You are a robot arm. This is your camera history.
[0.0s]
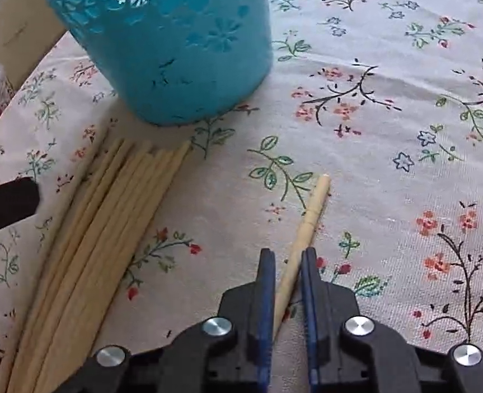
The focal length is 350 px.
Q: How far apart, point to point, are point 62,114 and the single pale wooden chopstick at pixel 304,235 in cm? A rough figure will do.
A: The distance separating point 62,114 and the single pale wooden chopstick at pixel 304,235 is roughly 20 cm.
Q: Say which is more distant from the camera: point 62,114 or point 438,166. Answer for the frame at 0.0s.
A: Between point 438,166 and point 62,114, the one that lies farther from the camera is point 62,114.
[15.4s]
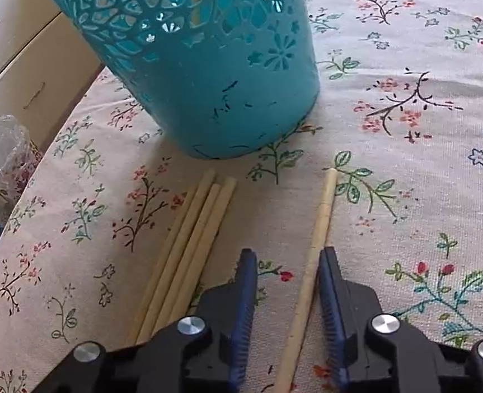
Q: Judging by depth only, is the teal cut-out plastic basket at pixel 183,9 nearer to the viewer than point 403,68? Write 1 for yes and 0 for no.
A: 1
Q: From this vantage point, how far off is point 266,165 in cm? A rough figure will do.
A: Point 266,165 appears at a camera distance of 17 cm.
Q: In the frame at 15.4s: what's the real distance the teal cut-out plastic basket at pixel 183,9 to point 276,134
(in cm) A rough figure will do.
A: The real-world distance between the teal cut-out plastic basket at pixel 183,9 and point 276,134 is approximately 8 cm.
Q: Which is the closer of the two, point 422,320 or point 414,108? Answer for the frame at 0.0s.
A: Measured from the camera, the closer of point 422,320 and point 414,108 is point 422,320.
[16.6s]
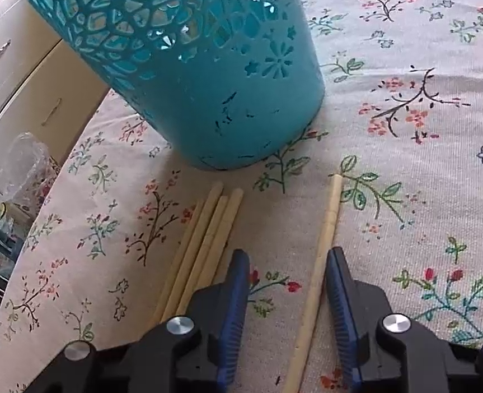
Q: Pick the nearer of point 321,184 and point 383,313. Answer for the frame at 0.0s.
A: Comparing point 321,184 and point 383,313, the smaller distance from the camera belongs to point 383,313.
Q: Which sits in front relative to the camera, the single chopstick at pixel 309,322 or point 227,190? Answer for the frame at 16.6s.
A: In the depth comparison of the single chopstick at pixel 309,322 and point 227,190, the closer one is the single chopstick at pixel 309,322.
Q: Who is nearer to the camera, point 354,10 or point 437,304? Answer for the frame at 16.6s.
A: Comparing how far point 354,10 and point 437,304 are from the camera, the nearer is point 437,304.
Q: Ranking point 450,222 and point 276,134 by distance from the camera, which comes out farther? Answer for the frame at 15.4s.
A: Measured from the camera, the farther of point 450,222 and point 276,134 is point 276,134.
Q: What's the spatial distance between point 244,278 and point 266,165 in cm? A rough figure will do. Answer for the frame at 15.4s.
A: The vector from point 244,278 to point 266,165 has a length of 8 cm.
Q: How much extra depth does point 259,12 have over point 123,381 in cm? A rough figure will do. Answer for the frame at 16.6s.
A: Subtracting the depth of point 123,381 from that of point 259,12 gives 6 cm.
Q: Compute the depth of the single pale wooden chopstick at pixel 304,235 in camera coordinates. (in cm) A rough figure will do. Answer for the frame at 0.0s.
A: The distance between the lens and the single pale wooden chopstick at pixel 304,235 is 13 cm.
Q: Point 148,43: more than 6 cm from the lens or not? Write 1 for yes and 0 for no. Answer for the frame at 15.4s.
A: 1
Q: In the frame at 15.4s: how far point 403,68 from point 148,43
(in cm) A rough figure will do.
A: The straight-line distance between point 403,68 and point 148,43 is 14 cm.
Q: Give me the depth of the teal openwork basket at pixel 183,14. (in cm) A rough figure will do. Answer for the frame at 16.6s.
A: Seen from the camera, the teal openwork basket at pixel 183,14 lies at a depth of 11 cm.
